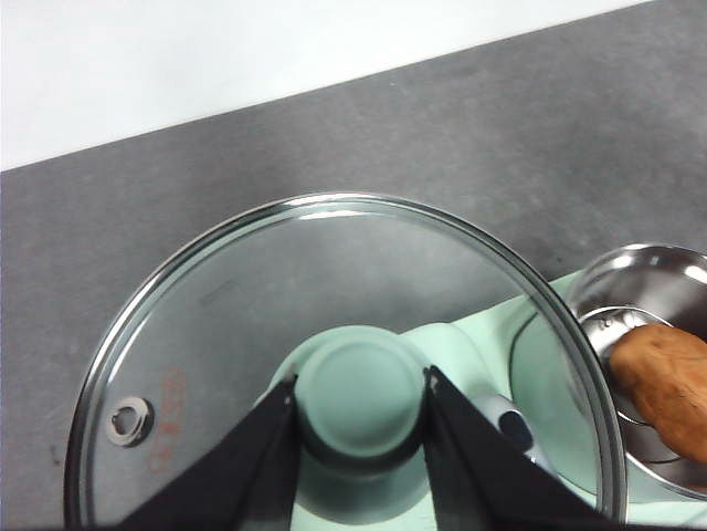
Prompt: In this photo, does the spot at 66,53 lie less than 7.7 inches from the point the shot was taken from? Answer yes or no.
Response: no

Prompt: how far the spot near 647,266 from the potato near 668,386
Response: 3.1 inches

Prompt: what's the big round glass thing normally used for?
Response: covering a pot or pan

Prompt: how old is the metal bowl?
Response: i can't tell how old the bowl is from a photo.

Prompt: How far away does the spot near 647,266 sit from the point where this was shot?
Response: 13.2 inches

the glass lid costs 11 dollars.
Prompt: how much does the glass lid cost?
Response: the glass lid costs 11 dollars.

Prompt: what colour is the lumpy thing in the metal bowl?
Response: it's an orangey brown.

